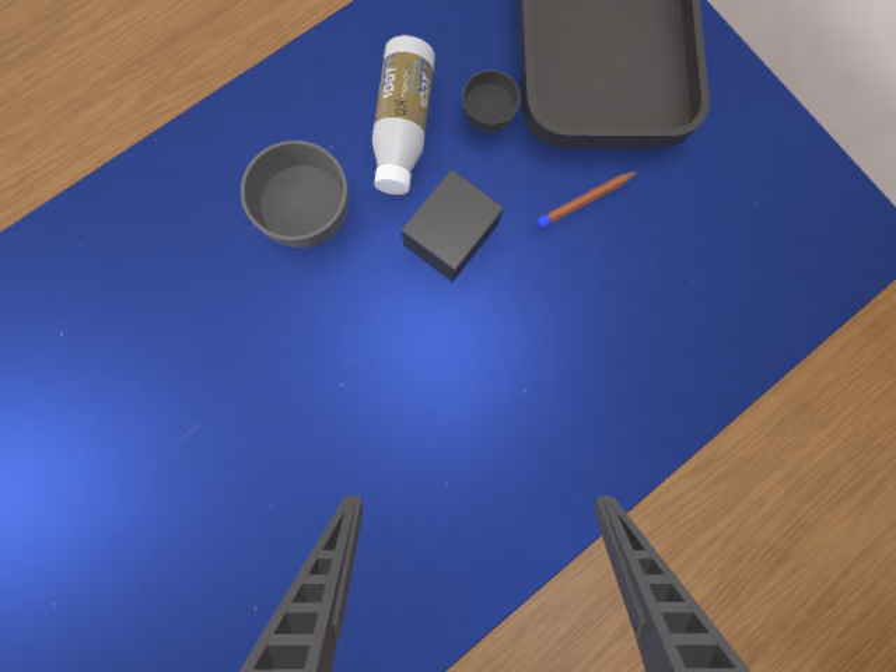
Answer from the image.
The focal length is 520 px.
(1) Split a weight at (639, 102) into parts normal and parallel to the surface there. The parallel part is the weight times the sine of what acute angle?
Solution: 0 degrees
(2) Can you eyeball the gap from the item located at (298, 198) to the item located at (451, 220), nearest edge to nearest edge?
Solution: 54 millimetres
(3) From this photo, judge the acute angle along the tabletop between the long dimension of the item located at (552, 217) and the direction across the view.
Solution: 29 degrees
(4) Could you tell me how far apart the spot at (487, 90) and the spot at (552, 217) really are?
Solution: 137 millimetres
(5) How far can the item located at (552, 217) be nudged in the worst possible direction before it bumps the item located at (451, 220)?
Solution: 34 millimetres
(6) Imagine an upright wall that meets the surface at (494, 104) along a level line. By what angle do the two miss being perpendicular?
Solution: 0 degrees
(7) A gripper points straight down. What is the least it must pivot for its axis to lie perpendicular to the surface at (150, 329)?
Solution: 0 degrees
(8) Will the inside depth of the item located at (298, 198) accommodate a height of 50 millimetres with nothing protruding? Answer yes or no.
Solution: no
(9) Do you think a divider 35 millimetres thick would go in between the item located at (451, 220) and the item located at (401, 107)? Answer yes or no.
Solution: no
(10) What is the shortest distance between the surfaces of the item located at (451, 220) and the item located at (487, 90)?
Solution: 62 millimetres
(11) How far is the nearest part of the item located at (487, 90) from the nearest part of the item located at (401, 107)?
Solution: 29 millimetres
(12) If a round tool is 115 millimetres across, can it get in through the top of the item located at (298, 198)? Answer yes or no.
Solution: no
